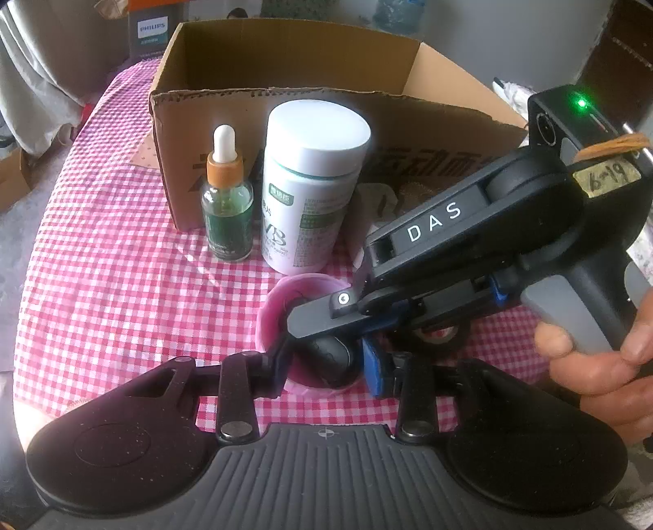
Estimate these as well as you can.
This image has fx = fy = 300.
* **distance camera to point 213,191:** 15 centimetres
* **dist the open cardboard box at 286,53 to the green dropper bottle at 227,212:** 24 centimetres
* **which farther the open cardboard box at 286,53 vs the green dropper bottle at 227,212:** the open cardboard box
